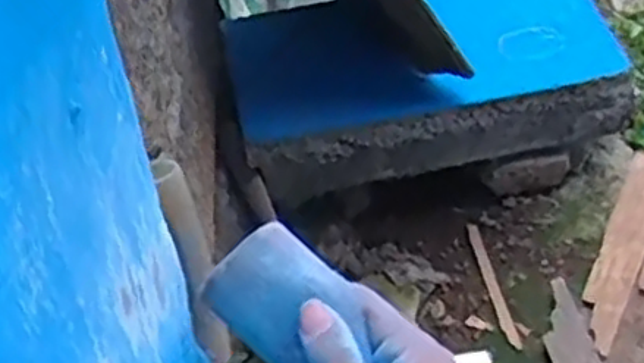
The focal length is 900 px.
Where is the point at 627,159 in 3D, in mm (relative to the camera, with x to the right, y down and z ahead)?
(334, -24, 958)

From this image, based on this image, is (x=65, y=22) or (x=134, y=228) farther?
(x=134, y=228)

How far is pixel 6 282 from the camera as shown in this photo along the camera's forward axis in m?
0.189

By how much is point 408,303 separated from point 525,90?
0.235 meters

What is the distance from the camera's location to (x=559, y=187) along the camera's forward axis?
94.8 centimetres

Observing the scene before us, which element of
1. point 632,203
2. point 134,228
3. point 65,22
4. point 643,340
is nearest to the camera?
point 65,22

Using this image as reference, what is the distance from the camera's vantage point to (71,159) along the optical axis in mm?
245

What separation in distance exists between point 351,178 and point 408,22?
17.8 centimetres

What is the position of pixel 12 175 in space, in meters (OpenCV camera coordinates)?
(-0.066, -0.001, 0.197)

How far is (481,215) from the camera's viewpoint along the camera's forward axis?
935 millimetres

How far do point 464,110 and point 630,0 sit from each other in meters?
0.581

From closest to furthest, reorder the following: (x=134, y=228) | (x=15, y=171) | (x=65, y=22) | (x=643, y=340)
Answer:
(x=15, y=171), (x=65, y=22), (x=134, y=228), (x=643, y=340)

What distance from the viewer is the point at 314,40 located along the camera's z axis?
0.917m

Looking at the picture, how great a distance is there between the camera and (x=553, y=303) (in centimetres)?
85.4

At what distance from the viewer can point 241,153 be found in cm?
86.3

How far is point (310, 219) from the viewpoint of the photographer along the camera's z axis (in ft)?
3.007

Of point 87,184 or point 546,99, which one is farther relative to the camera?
point 546,99

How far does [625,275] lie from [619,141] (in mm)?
178

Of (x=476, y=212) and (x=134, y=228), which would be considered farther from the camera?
(x=476, y=212)

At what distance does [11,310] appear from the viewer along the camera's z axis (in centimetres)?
19.2

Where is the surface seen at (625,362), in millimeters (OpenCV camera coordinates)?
(280, 167, 811)

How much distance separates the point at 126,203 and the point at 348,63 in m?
0.597

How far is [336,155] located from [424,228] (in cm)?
14.6
